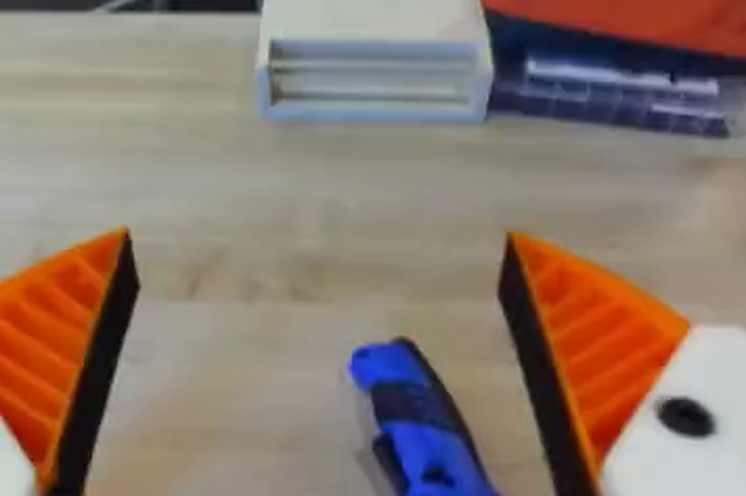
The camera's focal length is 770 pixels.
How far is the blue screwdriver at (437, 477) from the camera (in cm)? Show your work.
Real size ≈ 4.6 cm
Edges: (400, 495), (478, 458)
Size in the image = sqrt((478 - 400)^2 + (495 - 458)^2) = 86 px
Depth = focal length * real size / size in the image = 770 * 4.6 / 86 = 41.2 cm
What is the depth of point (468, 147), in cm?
60.6
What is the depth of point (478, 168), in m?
0.593
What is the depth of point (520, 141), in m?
0.611
